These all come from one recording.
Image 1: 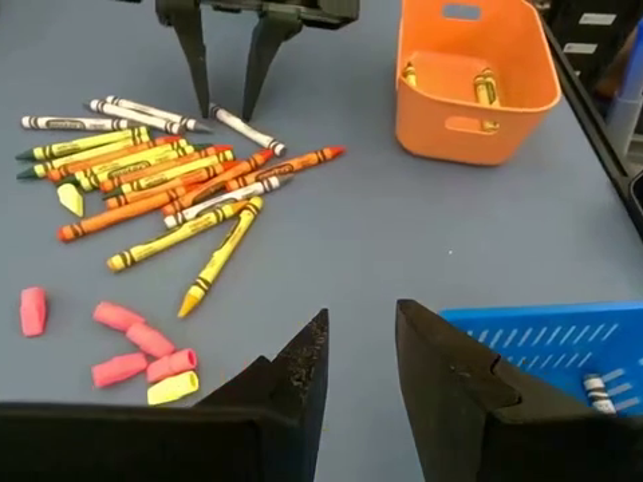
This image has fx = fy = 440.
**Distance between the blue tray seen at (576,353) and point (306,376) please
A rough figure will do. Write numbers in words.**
twenty centimetres

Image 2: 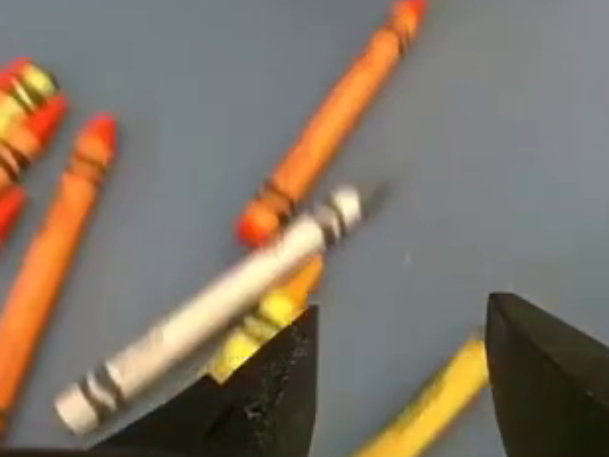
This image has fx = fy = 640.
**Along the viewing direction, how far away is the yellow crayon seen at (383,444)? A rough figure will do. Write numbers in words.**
thirteen centimetres

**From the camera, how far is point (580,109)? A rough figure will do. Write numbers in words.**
seventeen centimetres

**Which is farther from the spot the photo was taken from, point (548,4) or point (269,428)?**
point (548,4)

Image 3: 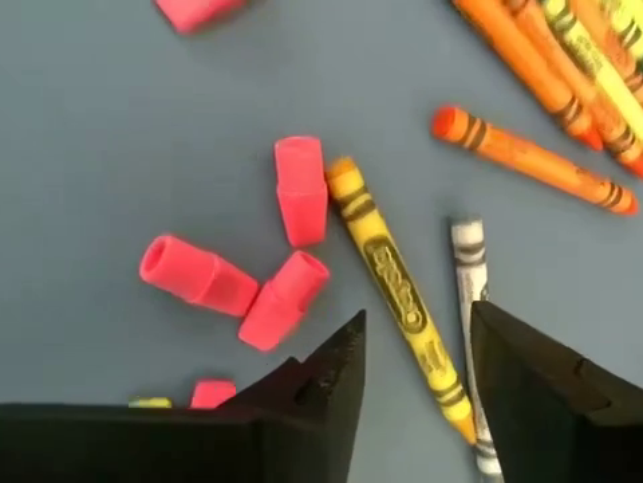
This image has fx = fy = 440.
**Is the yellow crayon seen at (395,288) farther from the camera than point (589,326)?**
no

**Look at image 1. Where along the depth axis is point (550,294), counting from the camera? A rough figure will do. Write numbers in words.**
twenty-six centimetres

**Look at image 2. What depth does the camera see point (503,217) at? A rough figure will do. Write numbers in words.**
fifteen centimetres

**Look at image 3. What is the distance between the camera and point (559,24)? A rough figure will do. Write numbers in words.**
twelve centimetres

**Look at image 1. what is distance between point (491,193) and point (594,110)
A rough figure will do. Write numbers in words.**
fifteen centimetres

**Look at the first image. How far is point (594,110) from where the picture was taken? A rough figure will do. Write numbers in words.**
thirty-seven centimetres

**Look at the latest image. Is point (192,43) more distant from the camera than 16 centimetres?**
no

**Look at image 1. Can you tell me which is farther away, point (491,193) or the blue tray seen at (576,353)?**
point (491,193)

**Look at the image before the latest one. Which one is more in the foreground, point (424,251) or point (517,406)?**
point (517,406)

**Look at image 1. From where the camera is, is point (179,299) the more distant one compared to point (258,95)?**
no

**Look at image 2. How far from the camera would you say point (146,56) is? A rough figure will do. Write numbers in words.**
eighteen centimetres

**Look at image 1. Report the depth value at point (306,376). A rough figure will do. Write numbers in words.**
seven centimetres

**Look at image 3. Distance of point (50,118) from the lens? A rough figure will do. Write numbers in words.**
nine centimetres

